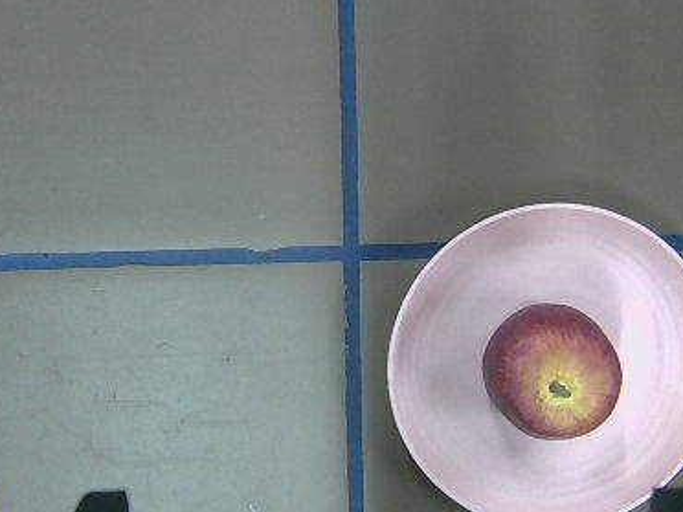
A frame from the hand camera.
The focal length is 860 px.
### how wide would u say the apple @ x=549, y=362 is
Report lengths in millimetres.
75

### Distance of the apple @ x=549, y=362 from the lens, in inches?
18.1

